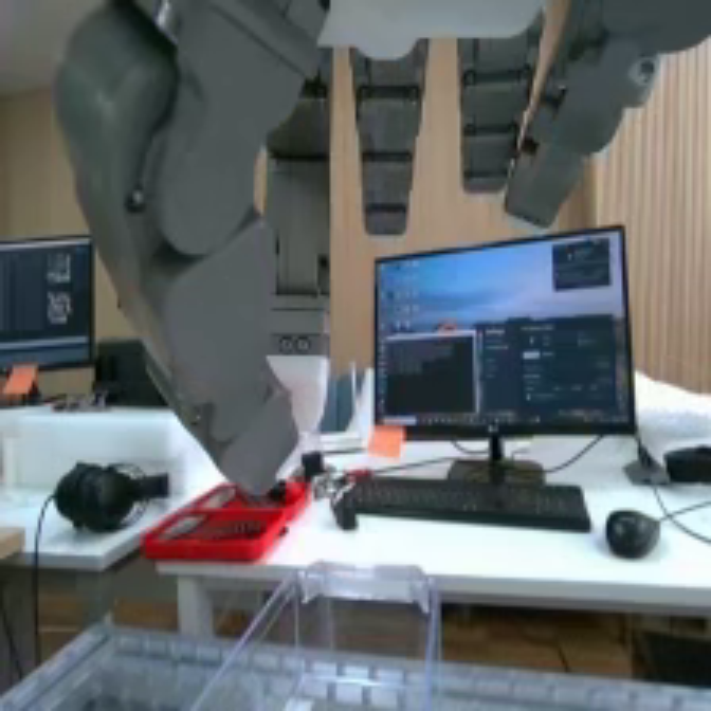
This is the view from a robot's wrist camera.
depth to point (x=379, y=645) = 11.7 inches
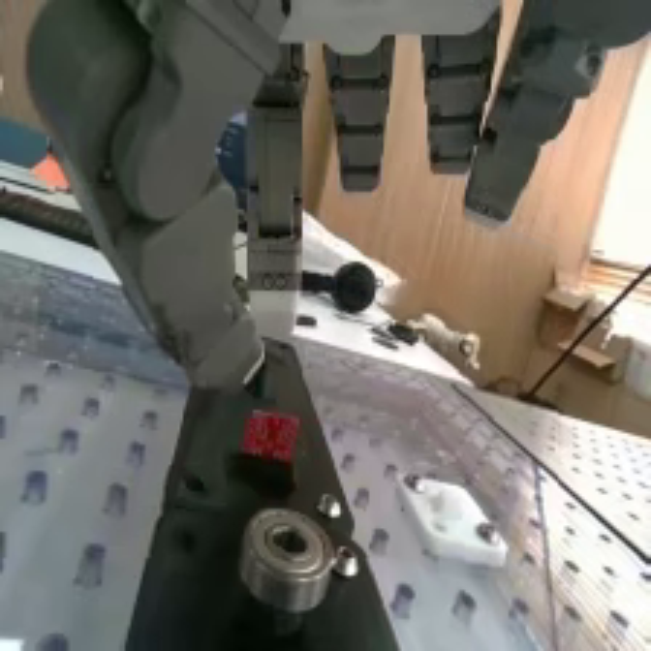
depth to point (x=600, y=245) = 125.3 inches
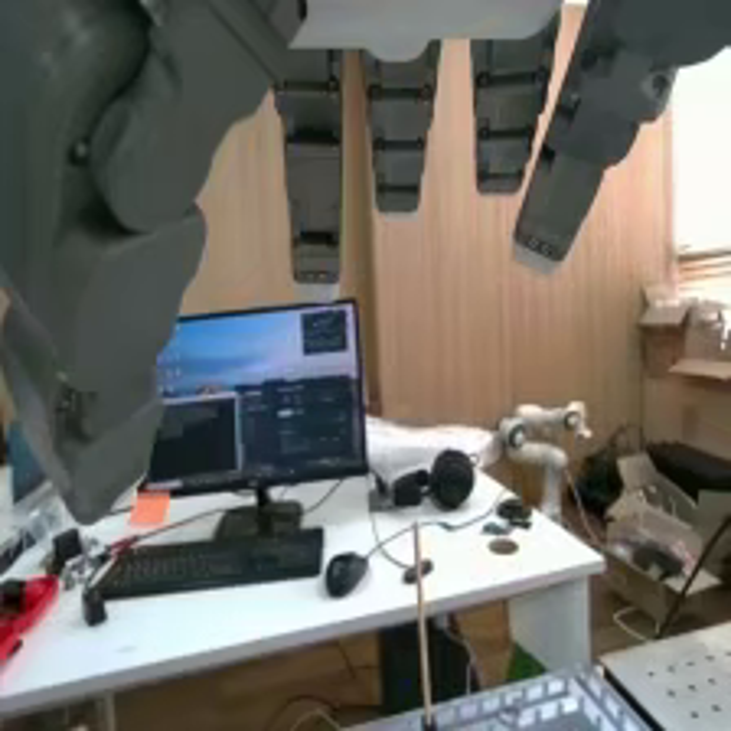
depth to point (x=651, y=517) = 83.2 inches
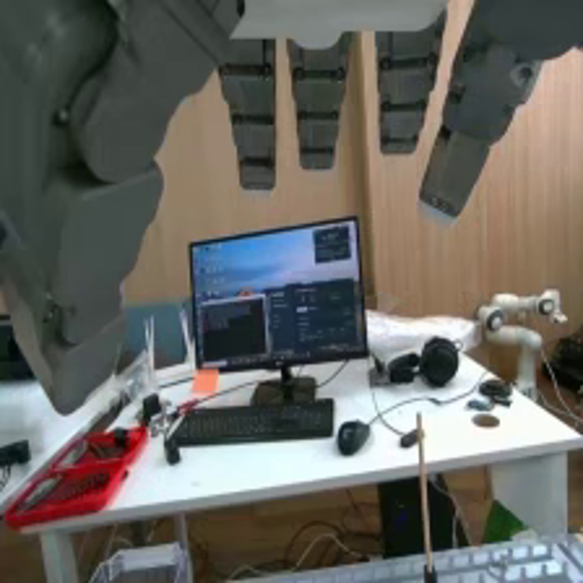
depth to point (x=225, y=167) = 109.1 inches
